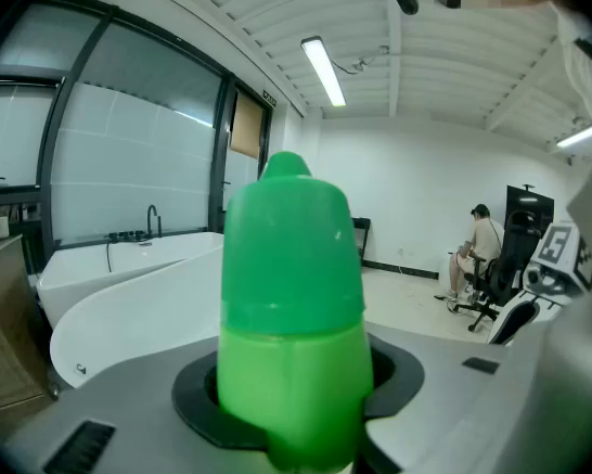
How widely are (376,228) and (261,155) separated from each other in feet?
7.172

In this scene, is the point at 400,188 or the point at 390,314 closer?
the point at 390,314

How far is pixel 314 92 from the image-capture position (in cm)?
214.3

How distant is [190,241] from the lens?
1.355 metres

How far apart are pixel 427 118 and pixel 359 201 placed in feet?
6.224

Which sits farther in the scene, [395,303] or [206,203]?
[206,203]

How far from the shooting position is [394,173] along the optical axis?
233.1 centimetres

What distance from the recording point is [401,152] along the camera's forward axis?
2.226 metres

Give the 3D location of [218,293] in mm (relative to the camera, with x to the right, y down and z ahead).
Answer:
(-480, 349, 927)

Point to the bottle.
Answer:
[291, 322]

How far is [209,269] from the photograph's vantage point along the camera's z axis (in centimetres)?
89.3

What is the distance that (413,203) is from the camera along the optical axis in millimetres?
2266

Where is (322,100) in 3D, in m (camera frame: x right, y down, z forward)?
(0.457, -2.362, 2.327)

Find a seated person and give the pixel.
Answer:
(477, 246)

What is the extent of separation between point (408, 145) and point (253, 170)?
2.502 m

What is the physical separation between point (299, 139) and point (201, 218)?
7.010 ft

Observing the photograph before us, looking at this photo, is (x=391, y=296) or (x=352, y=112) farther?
(x=352, y=112)

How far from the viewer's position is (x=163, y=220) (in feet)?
4.248

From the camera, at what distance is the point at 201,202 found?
1652 millimetres
